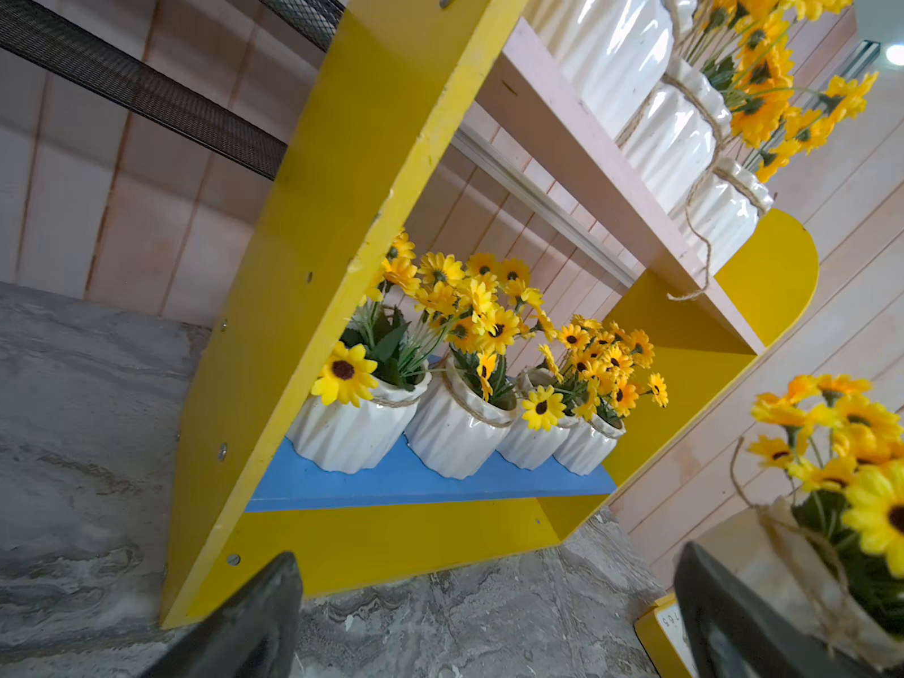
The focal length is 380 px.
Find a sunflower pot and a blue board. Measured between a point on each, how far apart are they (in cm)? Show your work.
Sunflower pot: pixel (345, 436), depth ≈ 26.0 cm
Blue board: pixel (296, 486), depth ≈ 25.1 cm
Gap across the image ≈ 4.1 cm
Depth gap = 26.0 − 25.1 = 0.9 cm
Distance = √(gap across the image² + depth gap²) = √(4.1² + 0.9²) = 4.2 cm
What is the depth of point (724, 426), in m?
0.776
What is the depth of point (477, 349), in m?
0.297
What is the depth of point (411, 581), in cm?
40.9
